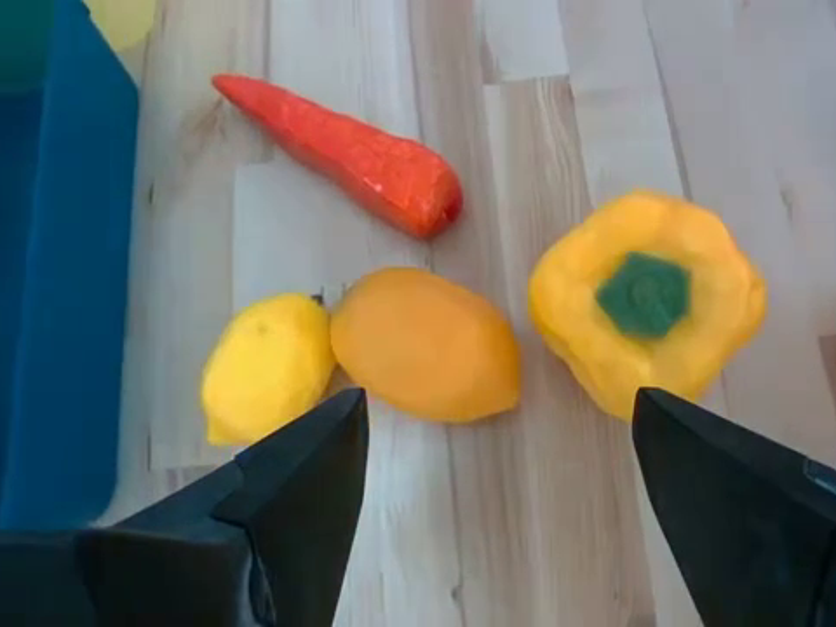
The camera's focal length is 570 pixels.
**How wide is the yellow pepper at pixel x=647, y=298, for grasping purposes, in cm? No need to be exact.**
Maybe 7 centimeters.

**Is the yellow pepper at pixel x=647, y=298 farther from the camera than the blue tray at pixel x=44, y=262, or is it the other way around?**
The blue tray sits farther back.

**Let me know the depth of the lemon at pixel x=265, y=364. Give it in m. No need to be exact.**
It's about 0.22 meters away.

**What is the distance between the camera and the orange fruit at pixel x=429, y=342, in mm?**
The depth is 205 millimeters.

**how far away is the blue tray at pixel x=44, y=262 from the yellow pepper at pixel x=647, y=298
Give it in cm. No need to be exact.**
Estimated: 22 centimeters.

